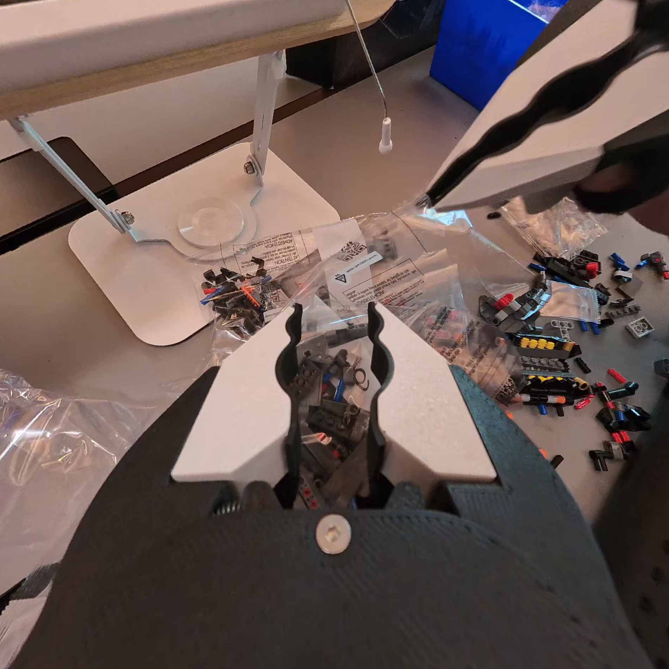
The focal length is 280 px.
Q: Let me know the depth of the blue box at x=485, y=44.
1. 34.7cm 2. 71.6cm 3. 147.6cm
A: 1
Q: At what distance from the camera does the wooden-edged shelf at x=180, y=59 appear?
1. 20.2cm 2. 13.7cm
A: 2
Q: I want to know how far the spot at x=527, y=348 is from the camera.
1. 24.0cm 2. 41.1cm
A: 1
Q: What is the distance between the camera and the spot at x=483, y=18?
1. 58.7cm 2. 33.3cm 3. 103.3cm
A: 2
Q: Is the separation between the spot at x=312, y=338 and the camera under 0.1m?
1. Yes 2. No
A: 2
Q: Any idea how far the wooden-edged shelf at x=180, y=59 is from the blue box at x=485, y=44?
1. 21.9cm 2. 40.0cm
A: 2
